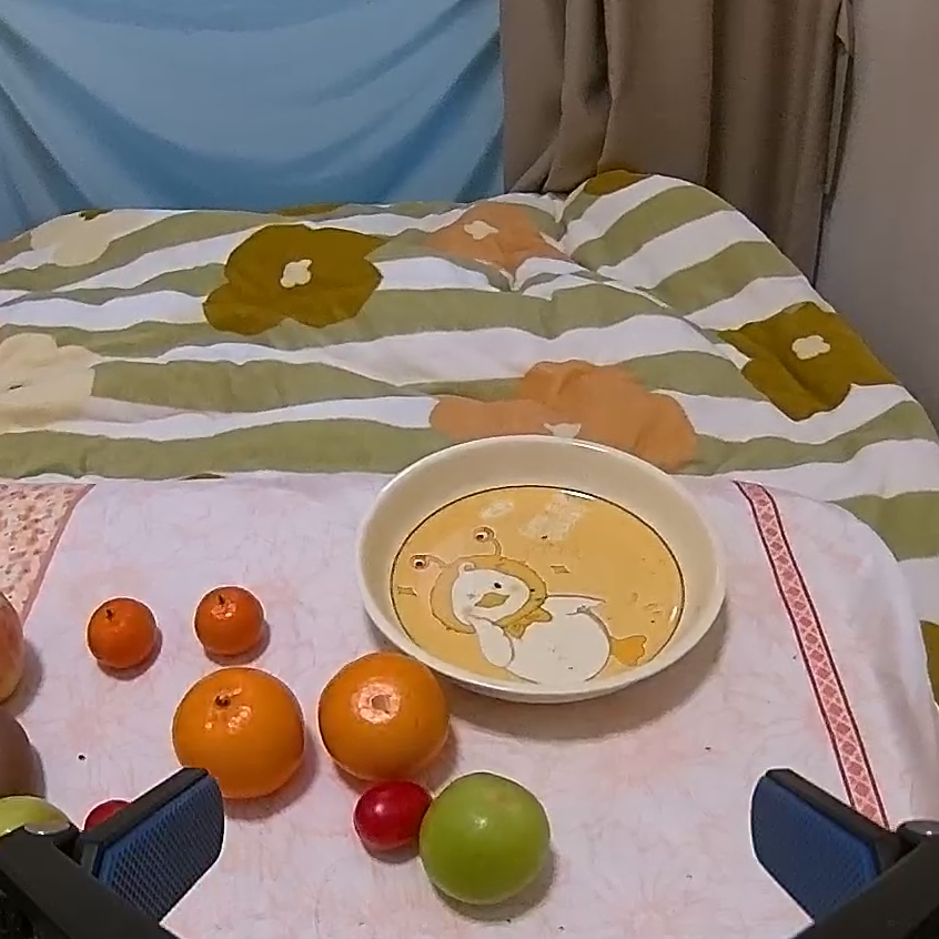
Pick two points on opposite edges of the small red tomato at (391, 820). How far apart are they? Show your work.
Real size ≈ 2.9 cm
Opposite edges: (391, 781), (391, 849)
Size in the image = 849 - 781 = 68 px
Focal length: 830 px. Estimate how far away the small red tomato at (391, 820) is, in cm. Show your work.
Distance from the camera = focal length * real size / size in the image = 830 * 2.9 / 68 = 35.4 cm
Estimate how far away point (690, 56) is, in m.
1.128
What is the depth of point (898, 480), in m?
0.748
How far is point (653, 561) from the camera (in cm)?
46.4
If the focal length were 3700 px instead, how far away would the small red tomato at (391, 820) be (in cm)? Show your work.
Distance from the camera = focal length * real size / size in the image = 3700 * 2.9 / 68 = 157.8 cm
